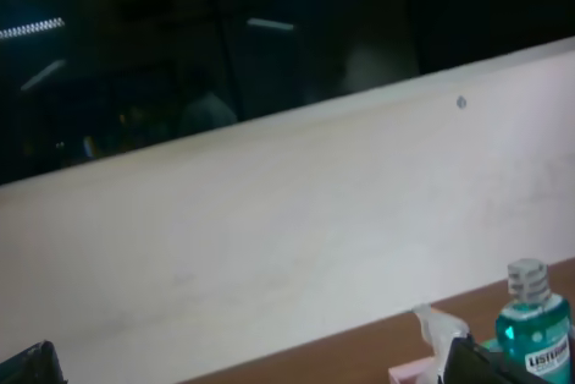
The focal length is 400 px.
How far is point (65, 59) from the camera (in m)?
0.608
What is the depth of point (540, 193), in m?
0.713
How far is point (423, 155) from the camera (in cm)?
67.5
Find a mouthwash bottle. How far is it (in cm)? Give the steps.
Pixel: (532, 322)
Edge pixels: (496, 323), (570, 323)
Apparent size = 570 - 496 = 74 px
Physical size ≈ 7.1 cm
Depth = focal length · physical size / apparent size = 400 · 7.1 / 74 = 38.4 cm
